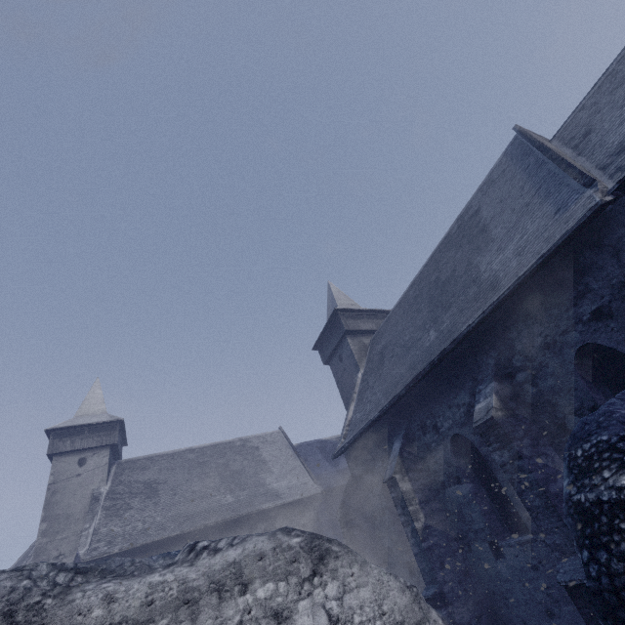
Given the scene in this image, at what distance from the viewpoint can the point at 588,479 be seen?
3.43 meters

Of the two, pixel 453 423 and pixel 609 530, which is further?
pixel 453 423

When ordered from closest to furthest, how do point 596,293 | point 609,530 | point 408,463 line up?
point 609,530 → point 596,293 → point 408,463

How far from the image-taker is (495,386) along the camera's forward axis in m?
7.73

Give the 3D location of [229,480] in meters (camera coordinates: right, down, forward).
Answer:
(-5.66, 11.42, 21.19)

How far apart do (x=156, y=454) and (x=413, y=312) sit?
2131 centimetres

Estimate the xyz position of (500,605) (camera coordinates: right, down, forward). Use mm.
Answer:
(4817, 7520, 8008)

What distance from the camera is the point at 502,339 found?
7945 millimetres

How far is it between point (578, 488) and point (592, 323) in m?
4.24

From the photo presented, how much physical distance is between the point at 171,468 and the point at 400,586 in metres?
23.4

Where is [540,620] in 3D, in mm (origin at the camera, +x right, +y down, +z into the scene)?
(5225, 7059, 7160)

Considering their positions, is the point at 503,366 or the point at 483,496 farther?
the point at 483,496

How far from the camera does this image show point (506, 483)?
7.86m

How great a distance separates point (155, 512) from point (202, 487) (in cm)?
292

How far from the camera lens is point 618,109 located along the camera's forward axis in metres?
7.40

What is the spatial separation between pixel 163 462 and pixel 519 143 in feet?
88.9

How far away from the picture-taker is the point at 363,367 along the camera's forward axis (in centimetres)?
1825

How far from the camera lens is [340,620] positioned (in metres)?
2.66

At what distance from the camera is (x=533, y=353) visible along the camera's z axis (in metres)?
7.28

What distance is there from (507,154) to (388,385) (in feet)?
32.3

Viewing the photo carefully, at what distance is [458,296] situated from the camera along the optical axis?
10195 mm

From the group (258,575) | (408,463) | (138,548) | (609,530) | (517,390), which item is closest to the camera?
(258,575)
